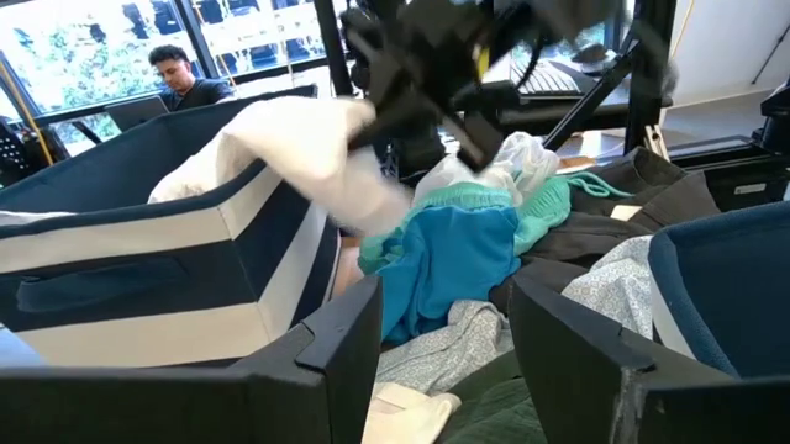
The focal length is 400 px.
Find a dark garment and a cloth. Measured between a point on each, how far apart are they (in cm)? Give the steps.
Dark garment: pixel (673, 197), depth: about 48.9 cm
Cloth: pixel (442, 355), depth: about 39.4 cm
Difference across the image: about 33.8 cm
Depth difference = 48.9 - 39.4 = 9.5 cm
Distance = sqrt(difference across the image^2 + depth difference^2) = sqrt(33.8^2 + 9.5^2) = 35.1 cm
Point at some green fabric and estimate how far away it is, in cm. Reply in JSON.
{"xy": [495, 418], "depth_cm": 26.6}
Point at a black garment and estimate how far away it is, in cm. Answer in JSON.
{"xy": [210, 90], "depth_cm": 242.5}
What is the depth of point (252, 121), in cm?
31.4
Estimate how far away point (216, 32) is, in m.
3.043
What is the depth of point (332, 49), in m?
0.976
